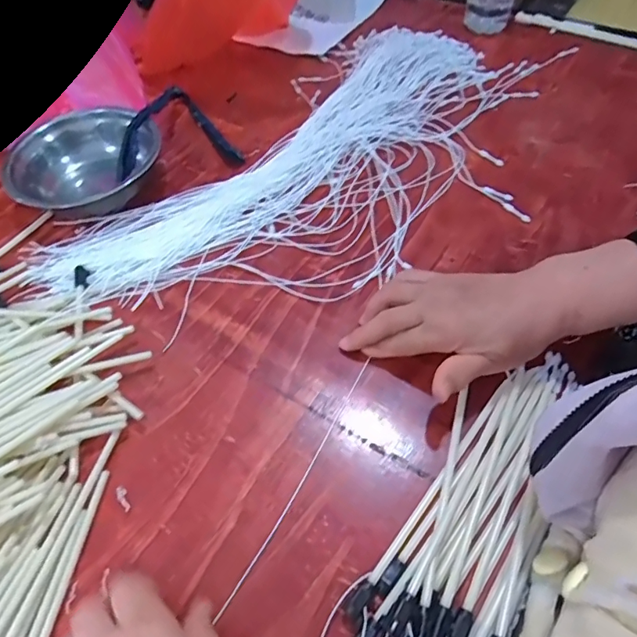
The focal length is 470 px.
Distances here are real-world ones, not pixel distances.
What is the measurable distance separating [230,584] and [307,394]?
145 mm

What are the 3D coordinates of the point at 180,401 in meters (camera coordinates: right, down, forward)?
(-0.115, 0.069, 0.394)

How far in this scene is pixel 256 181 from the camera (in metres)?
0.522

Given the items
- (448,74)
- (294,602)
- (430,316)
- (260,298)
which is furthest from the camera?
(448,74)

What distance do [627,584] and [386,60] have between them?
633 millimetres

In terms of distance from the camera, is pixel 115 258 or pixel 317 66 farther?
pixel 317 66

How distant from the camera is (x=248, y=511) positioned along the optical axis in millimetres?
345

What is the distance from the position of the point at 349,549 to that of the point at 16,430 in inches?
10.13

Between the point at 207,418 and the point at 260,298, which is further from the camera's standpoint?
the point at 260,298

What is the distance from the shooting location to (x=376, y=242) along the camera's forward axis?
1.534ft

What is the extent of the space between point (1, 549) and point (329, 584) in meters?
0.225

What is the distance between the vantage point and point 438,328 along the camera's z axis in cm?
34.9

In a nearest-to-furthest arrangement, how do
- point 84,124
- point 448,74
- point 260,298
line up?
1. point 260,298
2. point 84,124
3. point 448,74

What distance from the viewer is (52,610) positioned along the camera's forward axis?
31.4cm

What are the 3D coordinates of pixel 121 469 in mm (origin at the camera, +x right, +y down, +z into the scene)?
(-151, 116, 363)

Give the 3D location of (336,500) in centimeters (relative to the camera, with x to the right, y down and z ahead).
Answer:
(1.3, 13.3, 34.6)

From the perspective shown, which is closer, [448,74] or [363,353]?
[363,353]

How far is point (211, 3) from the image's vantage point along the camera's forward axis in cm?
60.3

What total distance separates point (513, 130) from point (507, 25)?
0.997ft

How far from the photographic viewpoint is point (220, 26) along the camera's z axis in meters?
0.657

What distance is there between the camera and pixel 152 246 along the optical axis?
0.480 metres

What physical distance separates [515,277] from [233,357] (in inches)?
9.41

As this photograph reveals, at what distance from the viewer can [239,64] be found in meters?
0.697
